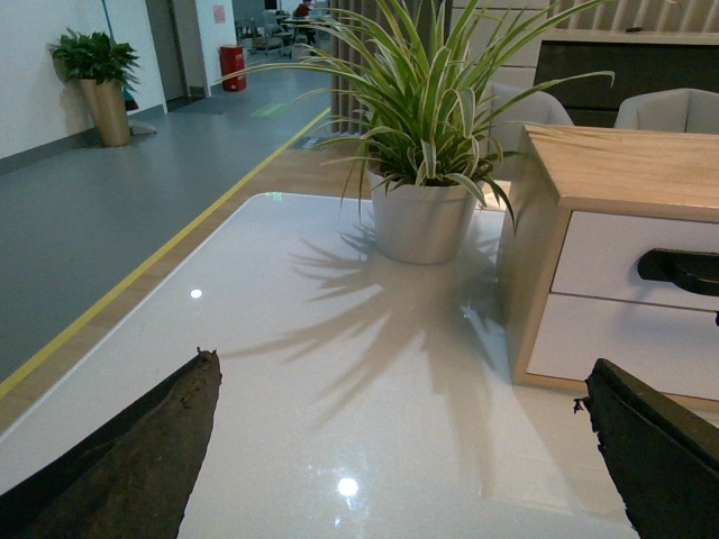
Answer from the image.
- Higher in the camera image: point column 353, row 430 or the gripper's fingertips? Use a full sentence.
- The gripper's fingertips are higher in the camera image.
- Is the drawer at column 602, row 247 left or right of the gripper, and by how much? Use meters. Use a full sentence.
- The left-right offset of the drawer at column 602, row 247 with respect to the end effector is 0.190 meters right.
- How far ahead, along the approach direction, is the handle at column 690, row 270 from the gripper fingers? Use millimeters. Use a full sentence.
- The remaining forward travel before the fingers are even with the handle at column 690, row 270 is 218 millimeters.
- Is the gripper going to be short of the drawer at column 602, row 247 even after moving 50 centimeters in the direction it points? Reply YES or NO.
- NO
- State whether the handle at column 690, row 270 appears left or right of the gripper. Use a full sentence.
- The lateral correction needed for the handle at column 690, row 270 is to the right.
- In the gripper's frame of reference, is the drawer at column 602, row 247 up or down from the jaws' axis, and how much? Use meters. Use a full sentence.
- The gripper's vertical error to the drawer at column 602, row 247, expressed in its own frame, is 0.092 meters down.
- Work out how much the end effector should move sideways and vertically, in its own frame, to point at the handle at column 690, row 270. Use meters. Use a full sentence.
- In the tool frame, pointing the fingers straight at the handle at column 690, row 270 calls for a shift of 0.245 meters right and 0.096 meters down.
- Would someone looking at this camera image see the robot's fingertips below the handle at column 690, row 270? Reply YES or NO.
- YES.
